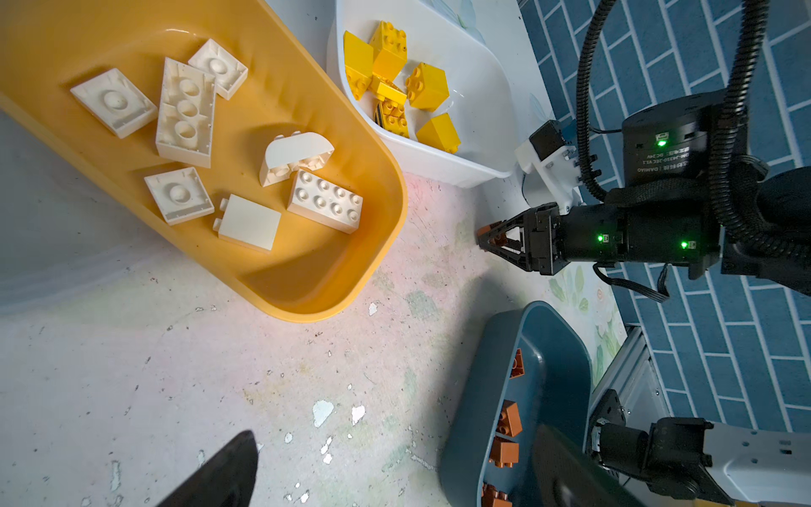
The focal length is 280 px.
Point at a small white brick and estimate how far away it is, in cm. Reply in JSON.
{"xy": [325, 203], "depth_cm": 25.7}
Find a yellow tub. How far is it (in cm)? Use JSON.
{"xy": [63, 41], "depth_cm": 18.4}
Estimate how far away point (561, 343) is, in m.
0.394
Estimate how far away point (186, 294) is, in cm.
21.3
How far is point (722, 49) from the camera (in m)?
0.443
